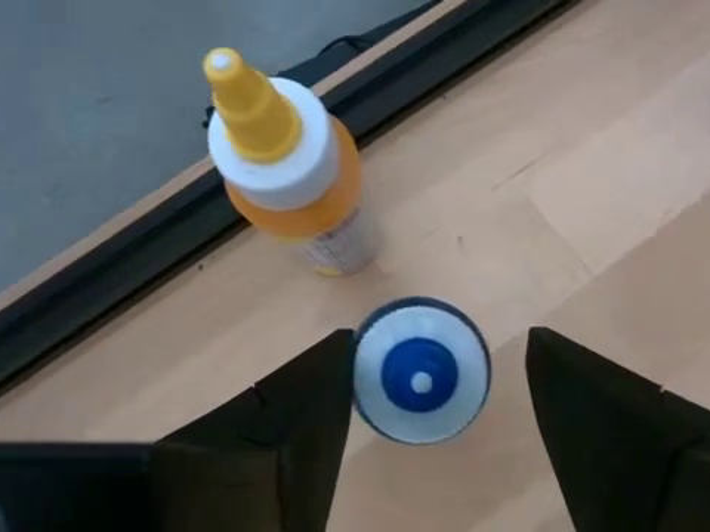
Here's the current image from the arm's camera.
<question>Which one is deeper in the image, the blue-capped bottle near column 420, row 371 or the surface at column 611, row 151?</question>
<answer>the surface at column 611, row 151</answer>
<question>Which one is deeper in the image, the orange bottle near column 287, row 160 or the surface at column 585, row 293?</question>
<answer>the surface at column 585, row 293</answer>
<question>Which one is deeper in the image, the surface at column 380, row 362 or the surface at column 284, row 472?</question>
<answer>the surface at column 380, row 362</answer>
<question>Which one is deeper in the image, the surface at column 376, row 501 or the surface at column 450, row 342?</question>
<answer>the surface at column 376, row 501</answer>
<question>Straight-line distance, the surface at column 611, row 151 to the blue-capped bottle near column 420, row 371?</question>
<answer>15.9 centimeters</answer>
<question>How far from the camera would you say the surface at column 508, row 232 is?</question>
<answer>19.5 centimeters</answer>
